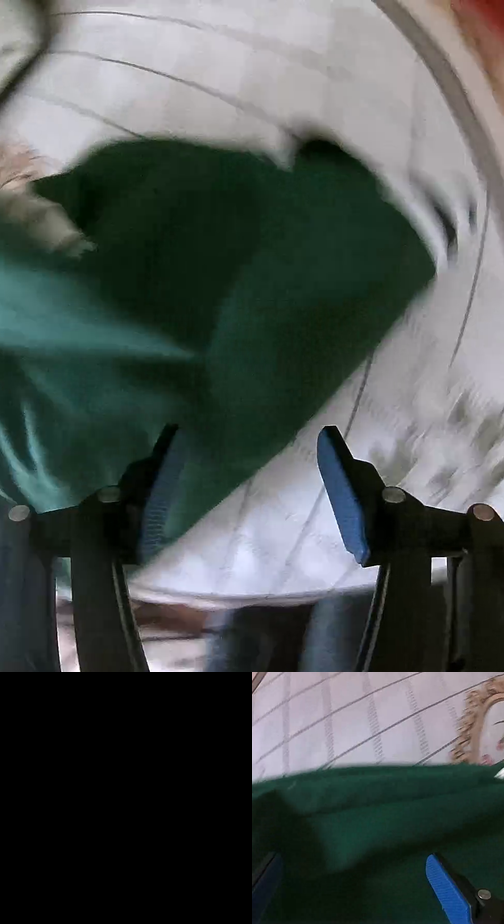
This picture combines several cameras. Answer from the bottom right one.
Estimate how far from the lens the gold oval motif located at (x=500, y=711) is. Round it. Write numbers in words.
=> Eight inches
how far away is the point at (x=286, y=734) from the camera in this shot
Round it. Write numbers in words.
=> Eight inches
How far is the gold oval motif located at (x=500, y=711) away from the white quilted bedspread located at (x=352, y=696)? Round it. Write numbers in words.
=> Eight inches
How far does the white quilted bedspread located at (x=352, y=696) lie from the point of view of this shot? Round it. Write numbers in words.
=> Eight inches
